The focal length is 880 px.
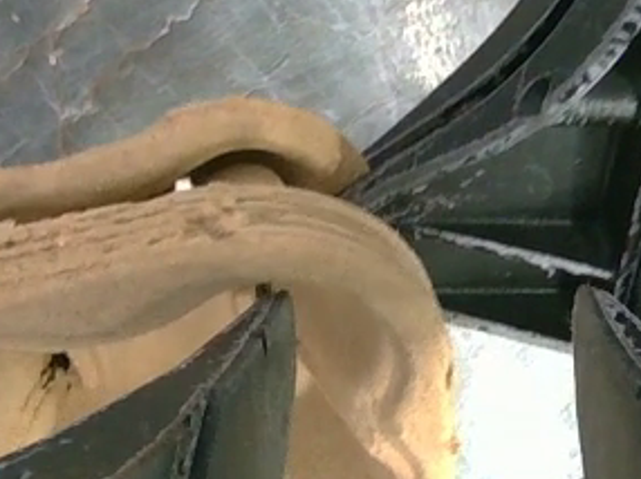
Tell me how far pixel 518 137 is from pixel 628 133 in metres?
0.023

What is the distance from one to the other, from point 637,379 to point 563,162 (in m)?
0.085

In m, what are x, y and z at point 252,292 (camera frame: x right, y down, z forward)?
(-0.011, 0.008, 0.144)

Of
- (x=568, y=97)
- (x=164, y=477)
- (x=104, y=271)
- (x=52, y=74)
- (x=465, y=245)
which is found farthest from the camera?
(x=52, y=74)

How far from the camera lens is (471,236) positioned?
0.184m

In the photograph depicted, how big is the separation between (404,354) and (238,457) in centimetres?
4.6

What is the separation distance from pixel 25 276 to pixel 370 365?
56 mm

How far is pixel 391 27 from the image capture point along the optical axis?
0.314m

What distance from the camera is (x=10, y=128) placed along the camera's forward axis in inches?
10.14

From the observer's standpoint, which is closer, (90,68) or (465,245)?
(465,245)

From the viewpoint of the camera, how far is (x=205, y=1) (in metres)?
0.278

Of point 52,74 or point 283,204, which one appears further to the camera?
point 52,74

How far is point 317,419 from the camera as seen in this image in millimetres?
173

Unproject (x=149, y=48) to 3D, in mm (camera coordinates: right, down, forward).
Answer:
(-51, -58, 272)

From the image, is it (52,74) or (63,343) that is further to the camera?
(52,74)

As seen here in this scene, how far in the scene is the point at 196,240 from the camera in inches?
5.13

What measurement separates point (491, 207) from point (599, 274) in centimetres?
2.7

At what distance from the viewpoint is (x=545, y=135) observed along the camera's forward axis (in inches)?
6.78

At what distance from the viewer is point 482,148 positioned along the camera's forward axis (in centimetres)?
16.6

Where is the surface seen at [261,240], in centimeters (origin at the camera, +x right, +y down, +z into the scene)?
(-0.8, 0.0, 13.1)

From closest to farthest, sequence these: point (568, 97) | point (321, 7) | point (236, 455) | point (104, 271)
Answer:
point (236, 455), point (104, 271), point (568, 97), point (321, 7)

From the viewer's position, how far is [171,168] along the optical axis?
6.71 inches

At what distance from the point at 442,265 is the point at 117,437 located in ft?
0.369
